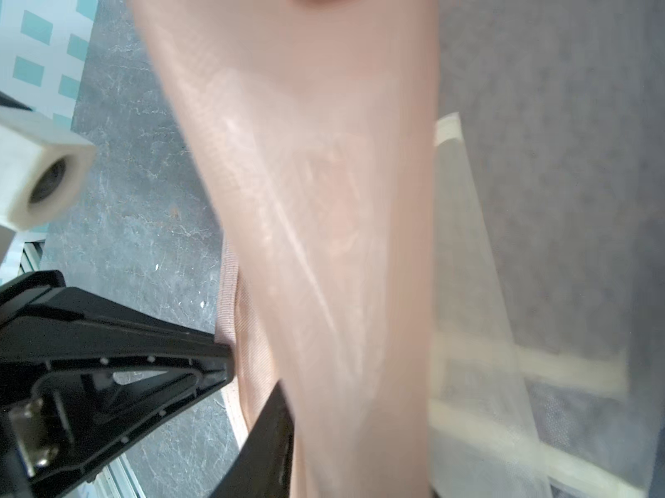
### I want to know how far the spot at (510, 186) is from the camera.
approx. 0.138 metres

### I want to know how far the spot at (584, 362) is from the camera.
approx. 0.123 metres

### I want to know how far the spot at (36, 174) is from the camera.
approx. 0.086 metres

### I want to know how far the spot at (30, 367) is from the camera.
approx. 0.100 metres

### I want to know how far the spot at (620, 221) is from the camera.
approx. 0.119 metres

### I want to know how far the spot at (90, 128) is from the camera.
approx. 0.373 metres

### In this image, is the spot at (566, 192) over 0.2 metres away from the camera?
no

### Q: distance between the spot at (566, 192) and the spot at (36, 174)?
approx. 0.204 metres

